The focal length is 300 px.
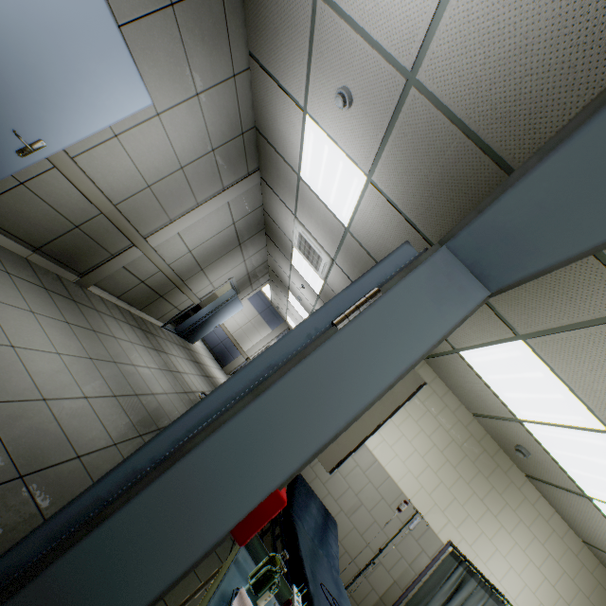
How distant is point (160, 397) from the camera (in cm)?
432

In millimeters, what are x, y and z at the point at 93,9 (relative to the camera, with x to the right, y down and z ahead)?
(-1479, -2067, 2137)

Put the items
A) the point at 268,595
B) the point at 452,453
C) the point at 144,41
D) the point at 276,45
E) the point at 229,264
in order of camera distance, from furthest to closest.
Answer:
the point at 229,264
the point at 452,453
the point at 276,45
the point at 144,41
the point at 268,595

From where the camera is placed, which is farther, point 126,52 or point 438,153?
point 126,52

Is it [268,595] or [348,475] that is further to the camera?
[348,475]

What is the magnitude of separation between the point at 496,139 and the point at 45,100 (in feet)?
10.6

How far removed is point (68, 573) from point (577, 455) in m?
4.09

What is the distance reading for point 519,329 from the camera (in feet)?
8.54

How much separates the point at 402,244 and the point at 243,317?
495 inches

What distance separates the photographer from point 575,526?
12.7ft

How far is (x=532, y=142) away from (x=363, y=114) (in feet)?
4.40

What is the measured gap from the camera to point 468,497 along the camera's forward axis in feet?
13.2

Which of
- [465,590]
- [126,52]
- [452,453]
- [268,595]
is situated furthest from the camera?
[452,453]

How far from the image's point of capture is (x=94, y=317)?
4.13 meters

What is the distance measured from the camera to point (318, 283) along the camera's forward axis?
626cm

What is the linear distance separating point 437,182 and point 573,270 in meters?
1.08

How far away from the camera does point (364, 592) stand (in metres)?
3.65

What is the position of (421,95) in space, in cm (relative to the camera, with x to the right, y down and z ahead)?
(79, -139, 203)

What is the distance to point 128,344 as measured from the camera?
462 cm

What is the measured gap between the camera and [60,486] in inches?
73.2

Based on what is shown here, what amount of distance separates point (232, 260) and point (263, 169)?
9.14 ft

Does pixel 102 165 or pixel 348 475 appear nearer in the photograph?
pixel 102 165

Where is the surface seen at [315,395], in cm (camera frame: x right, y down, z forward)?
(3, 24, 80)
